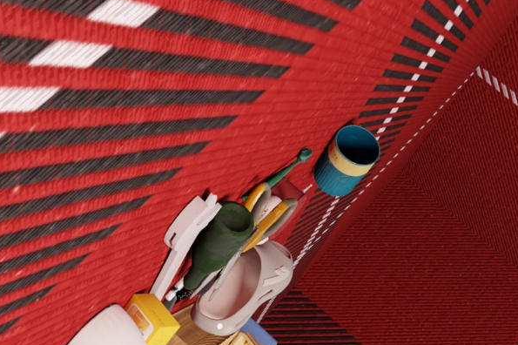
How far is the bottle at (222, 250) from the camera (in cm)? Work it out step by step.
Opposite edges: (246, 208), (184, 289)
True size across the line of sight ≈ 13.4 cm
Size in the image = √((246 - 184)² + (289 - 208)²) = 102 px
Focal length ≈ 800 px
Depth = focal length × true size / size in the image = 800 × 13.4 / 102 = 105.1 cm
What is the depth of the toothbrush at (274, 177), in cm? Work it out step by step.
Opposite edges: (245, 203), (309, 148)
True size across the line of sight ≈ 12.3 cm
Size in the image = √((309 - 245)² + (203 - 148)²) = 84 px
Depth = focal length × true size / size in the image = 800 × 12.3 / 84 = 117.1 cm
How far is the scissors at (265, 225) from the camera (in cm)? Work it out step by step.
Opposite edges: (289, 183), (191, 295)
True size across the line of sight ≈ 21.6 cm
Size in the image = √((289 - 191)² + (295 - 183)²) = 149 px
Depth = focal length × true size / size in the image = 800 × 21.6 / 149 = 116.0 cm
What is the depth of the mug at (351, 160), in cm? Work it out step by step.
Opposite edges: (369, 131), (321, 190)
True size across the line of sight ≈ 13.4 cm
Size in the image = √((369 - 321)² + (190 - 131)²) = 76 px
Depth = focal length × true size / size in the image = 800 × 13.4 / 76 = 141.1 cm
